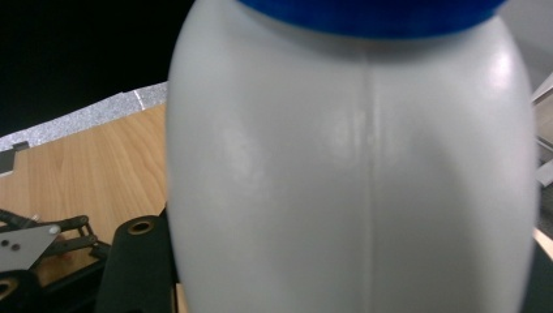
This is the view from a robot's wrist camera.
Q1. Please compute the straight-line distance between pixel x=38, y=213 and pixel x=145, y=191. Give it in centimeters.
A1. Around 13.0 cm, point to point.

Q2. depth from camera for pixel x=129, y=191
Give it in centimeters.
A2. About 38.0 cm from the camera.

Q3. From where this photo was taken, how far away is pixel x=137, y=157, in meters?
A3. 0.417 m.

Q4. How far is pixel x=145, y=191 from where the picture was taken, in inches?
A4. 15.0 in from the camera.

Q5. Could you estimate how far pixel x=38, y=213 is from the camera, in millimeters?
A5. Pixel x=38, y=213 sits about 357 mm away.

